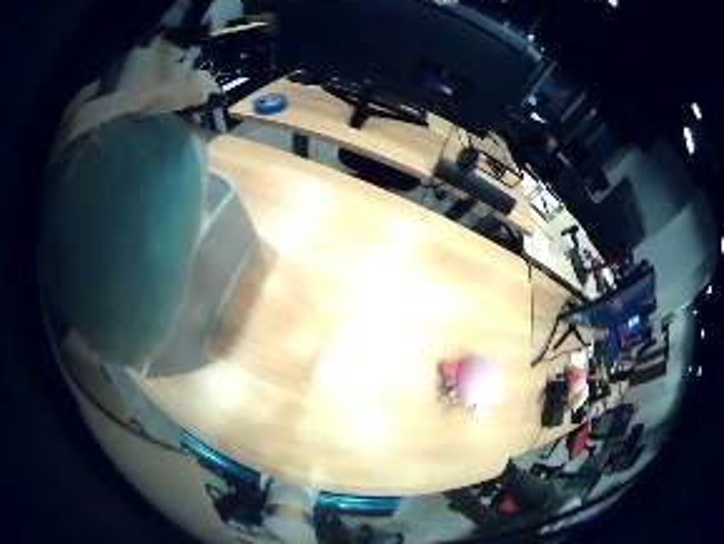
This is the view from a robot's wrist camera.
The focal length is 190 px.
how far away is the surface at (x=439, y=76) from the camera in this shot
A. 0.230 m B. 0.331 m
B. 0.331 m

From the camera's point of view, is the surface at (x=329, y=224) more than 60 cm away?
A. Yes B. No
B. No

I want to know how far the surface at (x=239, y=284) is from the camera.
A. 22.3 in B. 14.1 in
B. 14.1 in

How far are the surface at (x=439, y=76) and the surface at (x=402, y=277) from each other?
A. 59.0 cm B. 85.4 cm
A. 59.0 cm

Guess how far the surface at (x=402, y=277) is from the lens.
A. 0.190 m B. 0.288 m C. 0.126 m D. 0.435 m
D. 0.435 m

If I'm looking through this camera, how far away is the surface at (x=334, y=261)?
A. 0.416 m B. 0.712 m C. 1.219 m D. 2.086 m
A. 0.416 m

